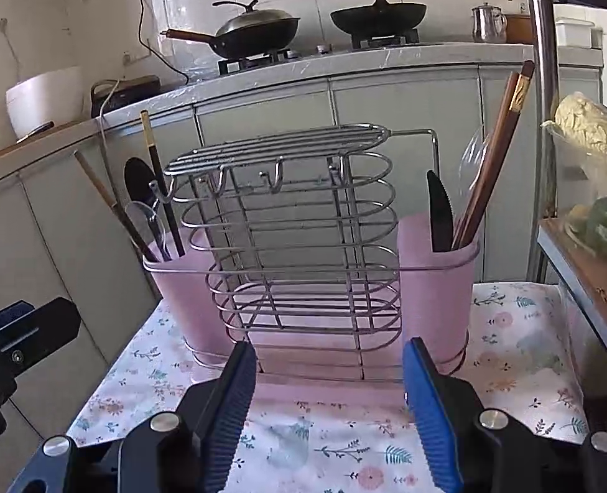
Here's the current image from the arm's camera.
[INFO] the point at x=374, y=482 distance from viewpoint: 25.6 cm
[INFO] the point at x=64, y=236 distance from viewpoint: 96.5 cm
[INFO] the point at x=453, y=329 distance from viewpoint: 26.6 cm
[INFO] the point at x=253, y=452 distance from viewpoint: 30.4 cm
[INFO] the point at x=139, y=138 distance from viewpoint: 109.9 cm
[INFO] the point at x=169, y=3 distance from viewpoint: 138.3 cm
